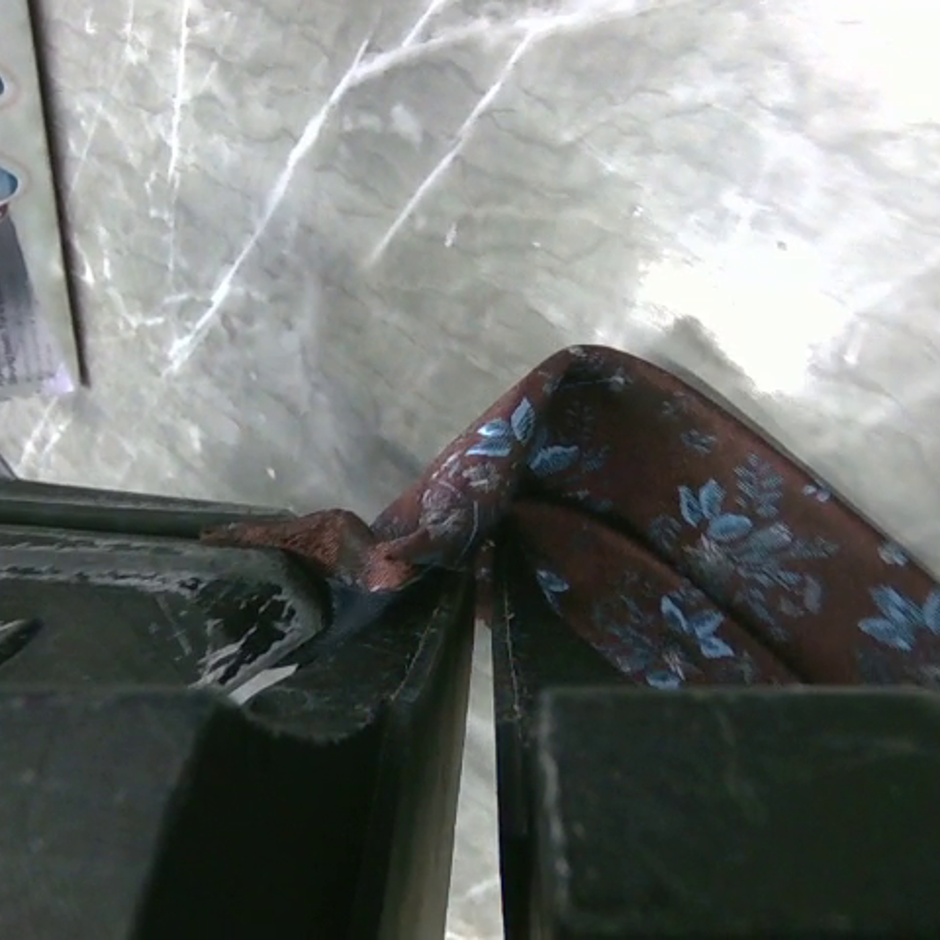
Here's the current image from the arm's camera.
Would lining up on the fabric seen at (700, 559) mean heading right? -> yes
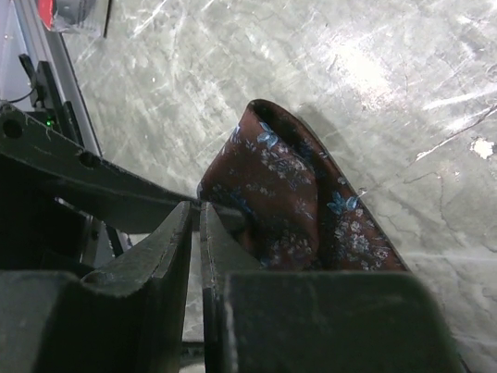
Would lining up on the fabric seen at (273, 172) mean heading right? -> yes
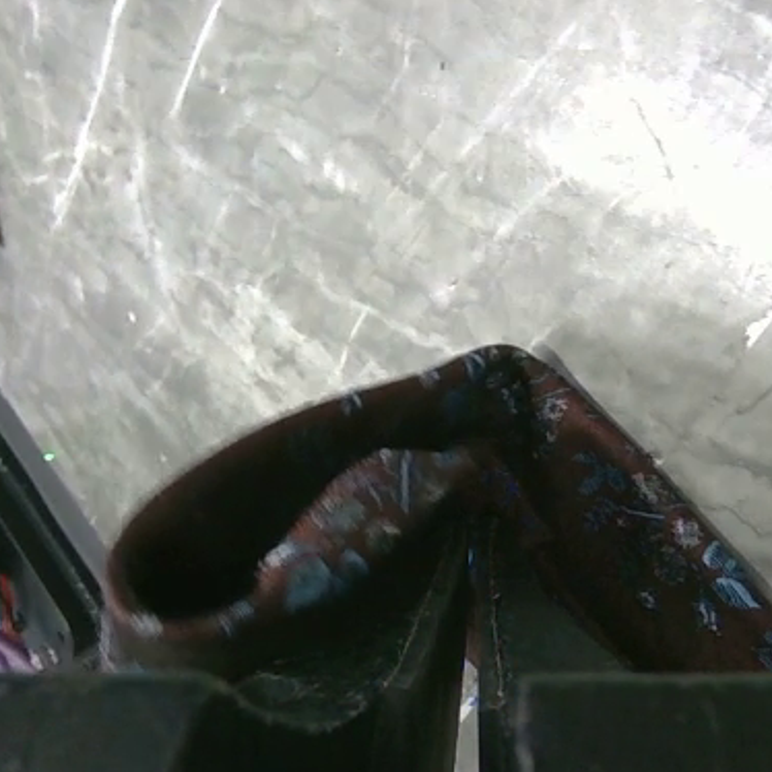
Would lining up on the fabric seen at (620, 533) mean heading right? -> yes
